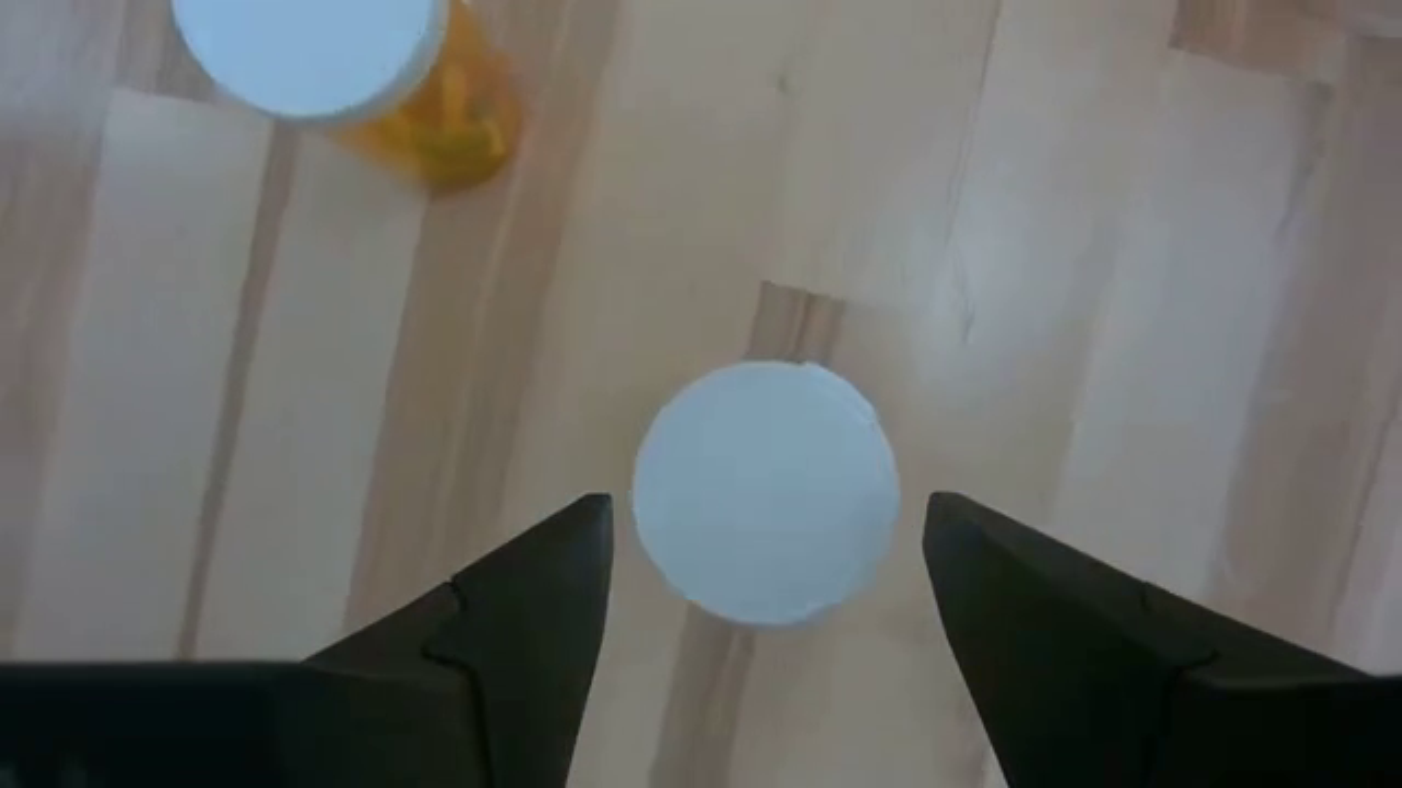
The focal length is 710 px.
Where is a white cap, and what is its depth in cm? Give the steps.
Location: (767, 489)
Opposite edges: (634, 492), (897, 492)
Size in the image = 897 - 634 = 263 px
Real size ≈ 4.4 cm
Distance from the camera = focal length × real size / size in the image = 710 × 4.4 / 263 = 11.9 cm
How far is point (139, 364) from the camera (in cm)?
18.5
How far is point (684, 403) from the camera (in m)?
0.12
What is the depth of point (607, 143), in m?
0.18
